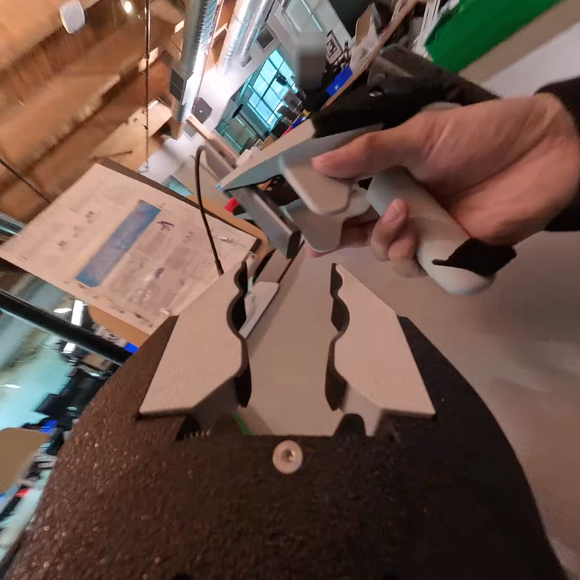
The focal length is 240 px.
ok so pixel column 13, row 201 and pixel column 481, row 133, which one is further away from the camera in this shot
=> Pixel column 13, row 201
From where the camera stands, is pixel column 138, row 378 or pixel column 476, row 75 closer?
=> Pixel column 138, row 378
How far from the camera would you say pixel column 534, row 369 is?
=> 0.169 metres
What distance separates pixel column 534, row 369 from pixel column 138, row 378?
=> 0.238 metres
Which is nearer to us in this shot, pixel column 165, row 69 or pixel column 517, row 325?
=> Pixel column 517, row 325
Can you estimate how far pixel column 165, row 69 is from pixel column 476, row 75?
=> 6.737 metres
